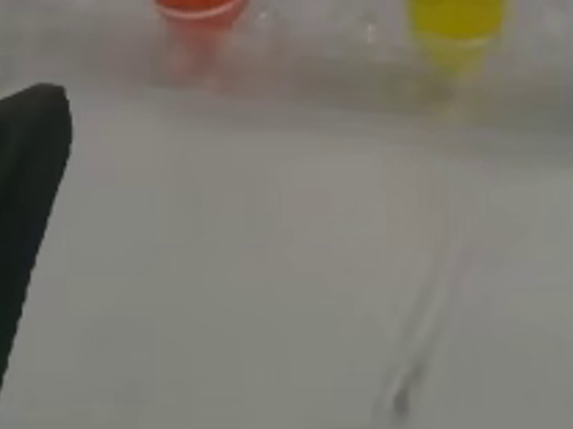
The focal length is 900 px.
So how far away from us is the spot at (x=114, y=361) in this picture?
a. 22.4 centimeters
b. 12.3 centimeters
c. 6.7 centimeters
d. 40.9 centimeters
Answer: a
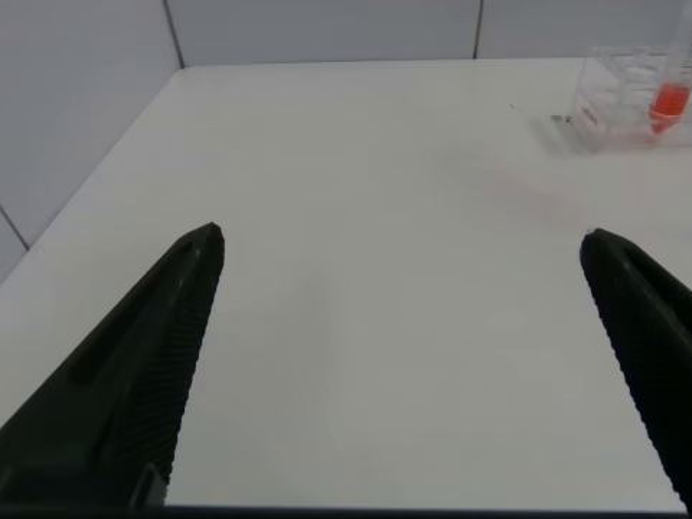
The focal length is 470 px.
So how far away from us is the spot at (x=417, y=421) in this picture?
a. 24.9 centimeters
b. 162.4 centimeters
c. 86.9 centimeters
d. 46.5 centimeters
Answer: a
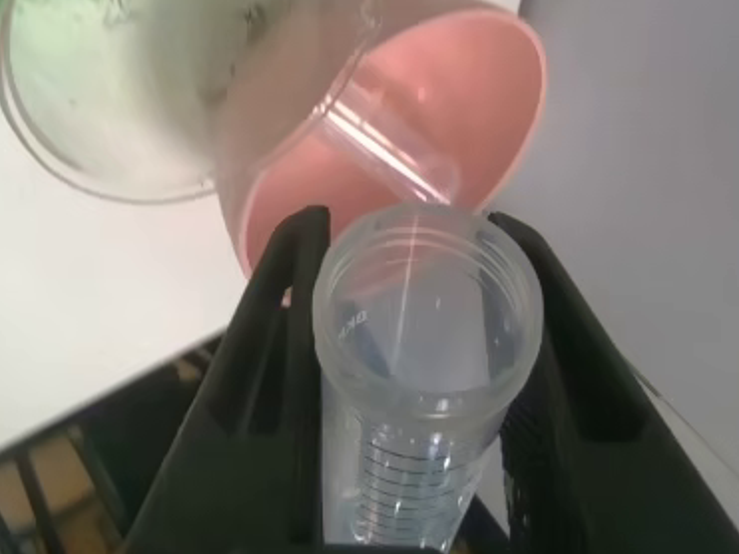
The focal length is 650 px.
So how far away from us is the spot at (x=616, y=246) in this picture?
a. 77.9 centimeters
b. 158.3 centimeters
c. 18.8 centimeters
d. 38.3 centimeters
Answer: d
